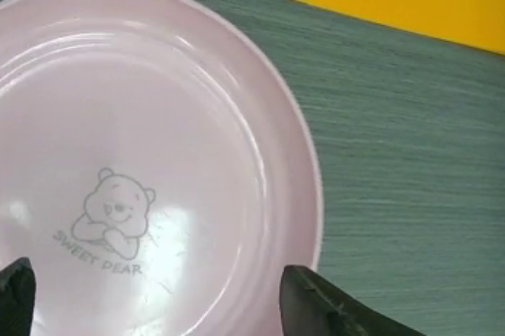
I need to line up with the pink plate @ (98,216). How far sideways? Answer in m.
Looks like 0.031 m left.

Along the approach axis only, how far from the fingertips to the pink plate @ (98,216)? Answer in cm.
8.2 cm forward.

